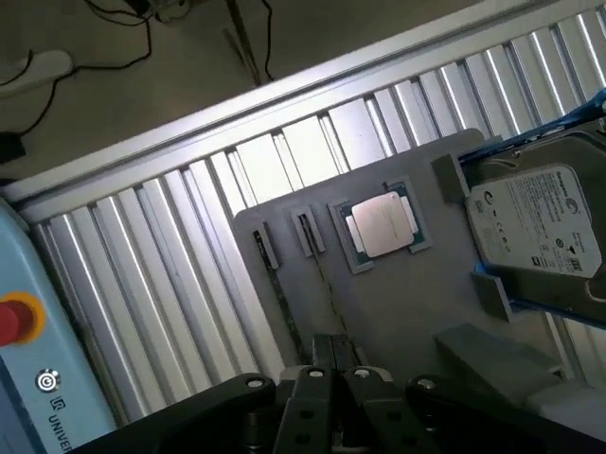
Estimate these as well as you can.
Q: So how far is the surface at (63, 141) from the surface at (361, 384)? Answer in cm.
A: 136.3 centimeters
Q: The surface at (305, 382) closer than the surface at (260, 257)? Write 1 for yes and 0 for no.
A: 1
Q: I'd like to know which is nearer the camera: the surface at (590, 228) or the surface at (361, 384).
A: the surface at (361, 384)
